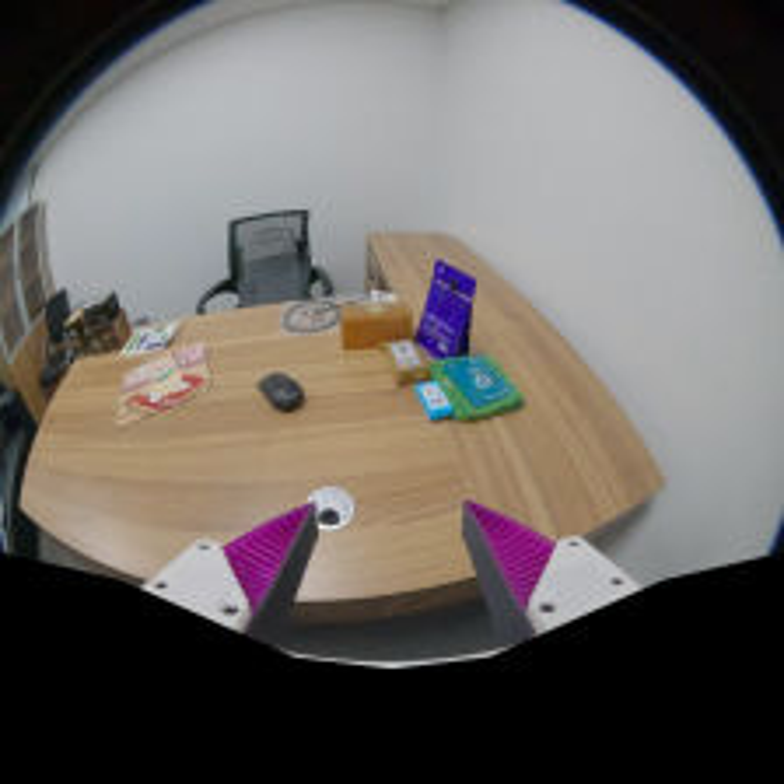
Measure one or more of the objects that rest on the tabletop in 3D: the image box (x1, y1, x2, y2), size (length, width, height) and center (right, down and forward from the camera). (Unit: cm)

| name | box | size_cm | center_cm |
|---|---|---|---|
| black computer mouse | [259, 371, 304, 413] | [9.2, 5.6, 3.3] | [-20.2, 0.1, 53.3] |
| small blue box | [416, 382, 455, 420] | [7.4, 4.7, 2.2] | [7.5, 2.0, 54.8] |
| green packet | [430, 354, 525, 420] | [14.0, 14.0, 3.5] | [16.2, -0.9, 57.7] |

